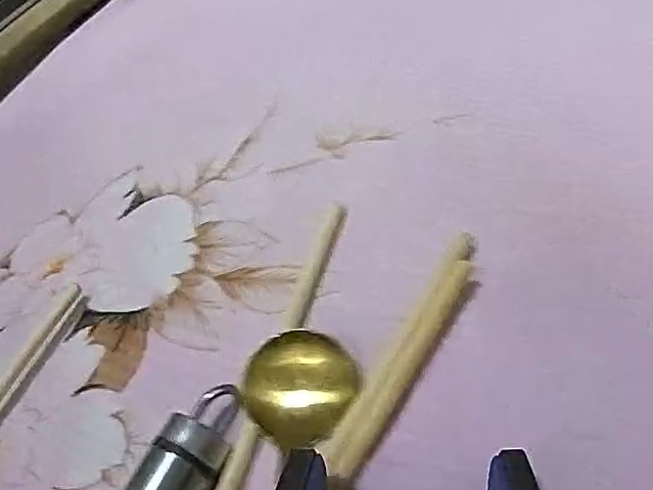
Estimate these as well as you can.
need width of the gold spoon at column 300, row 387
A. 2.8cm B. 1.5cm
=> A
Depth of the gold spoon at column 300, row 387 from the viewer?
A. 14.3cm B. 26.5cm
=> A
